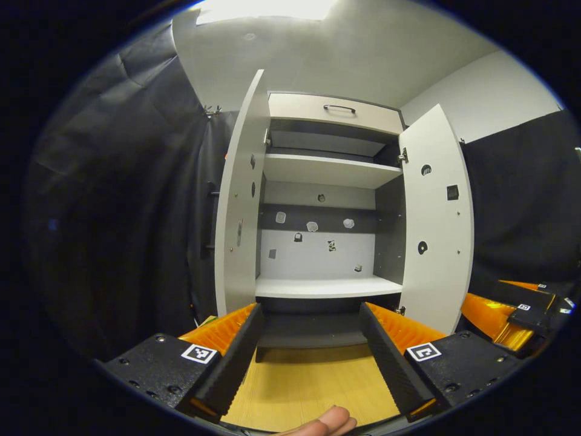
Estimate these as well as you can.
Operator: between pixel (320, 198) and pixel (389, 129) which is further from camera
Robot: Pixel (320, 198) lies farther out.
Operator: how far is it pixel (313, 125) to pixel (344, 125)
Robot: I get 0.110 metres.
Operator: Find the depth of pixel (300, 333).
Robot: Its depth is about 0.575 metres.
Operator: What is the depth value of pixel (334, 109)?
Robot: Around 0.575 metres.
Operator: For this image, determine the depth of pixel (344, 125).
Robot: Estimated at 0.575 metres.
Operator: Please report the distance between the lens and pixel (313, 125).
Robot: Somewhere near 0.605 metres.
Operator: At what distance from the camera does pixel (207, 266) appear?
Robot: I'd say 0.905 metres.
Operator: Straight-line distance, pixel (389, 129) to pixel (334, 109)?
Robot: Around 0.216 metres.
